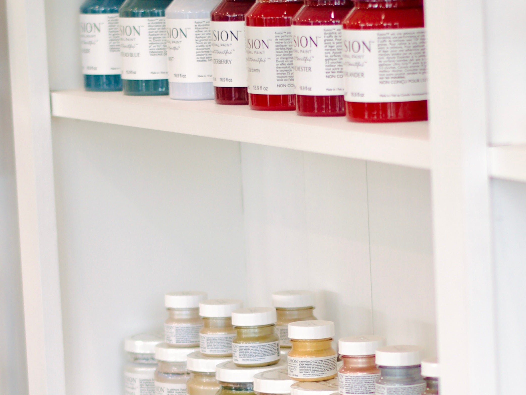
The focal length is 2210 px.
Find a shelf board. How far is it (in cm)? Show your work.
Position in the image: (250, 125)
Edges: (52, 101), (426, 149)
Size in pixels = sqrt((426 - 52)^2 + (149 - 101)^2) = 377 px
Real size: about 32.7 cm
Depth = focal length * real size / size in pixels = 2210 * 32.7 / 377 = 191.7 cm
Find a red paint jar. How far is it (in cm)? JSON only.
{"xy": [385, 53], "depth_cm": 180.5}
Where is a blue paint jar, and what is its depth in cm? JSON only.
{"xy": [145, 33], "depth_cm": 213.8}
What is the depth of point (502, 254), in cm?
170.5
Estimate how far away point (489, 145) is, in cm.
168.5
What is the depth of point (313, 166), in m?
2.31
